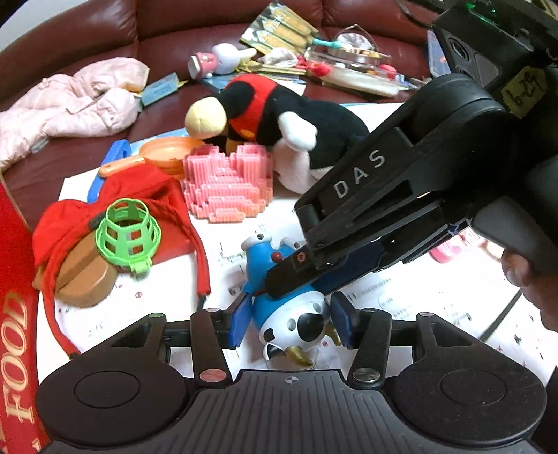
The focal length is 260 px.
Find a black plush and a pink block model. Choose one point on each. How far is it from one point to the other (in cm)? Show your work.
Black plush: pixel (296, 118), depth ≈ 20.5 cm
Pink block model: pixel (230, 181), depth ≈ 24.5 cm
Offset in the image plane ≈ 7.8 cm
Depth offset = 24.5 - 20.5 = 4.0 cm
Total distance = sqrt(offset in the image plane^2 + depth offset^2) = sqrt(7.8^2 + 4.0^2) = 8.8 cm
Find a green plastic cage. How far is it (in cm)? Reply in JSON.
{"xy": [127, 230], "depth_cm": 17.8}
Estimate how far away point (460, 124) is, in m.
0.054
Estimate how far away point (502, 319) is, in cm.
20.0
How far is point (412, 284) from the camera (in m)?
0.224
